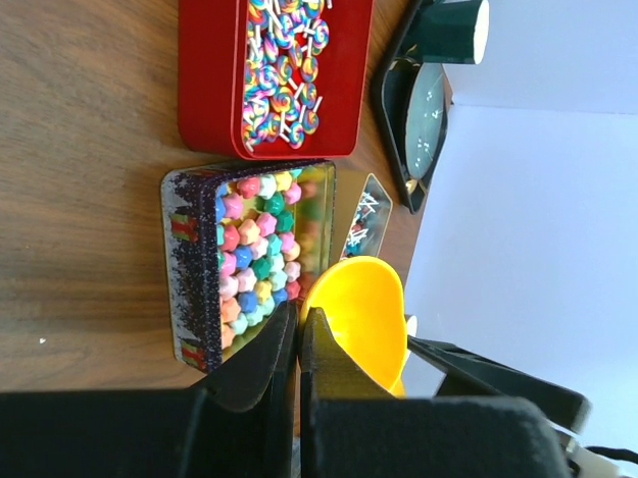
- how far is point (450, 27) from point (629, 430) in real life
Round it.
- 81 cm
- Distance of point (450, 27) from the lens? Round it.
- 55 cm
- Of point (629, 430) and point (153, 57), which is a longer way from the camera?
- point (629, 430)
